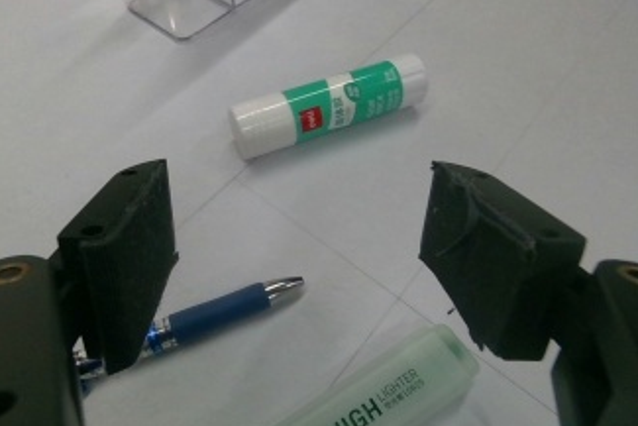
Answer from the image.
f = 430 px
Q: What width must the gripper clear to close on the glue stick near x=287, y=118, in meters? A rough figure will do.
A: Approximately 0.02 meters.
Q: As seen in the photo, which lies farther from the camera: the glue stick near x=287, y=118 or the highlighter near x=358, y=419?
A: Looks like the glue stick.
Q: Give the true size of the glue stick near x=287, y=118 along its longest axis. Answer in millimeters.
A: Best guess, 96 millimeters.
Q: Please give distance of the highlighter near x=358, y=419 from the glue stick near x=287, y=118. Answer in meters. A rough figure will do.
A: I get 0.13 meters.
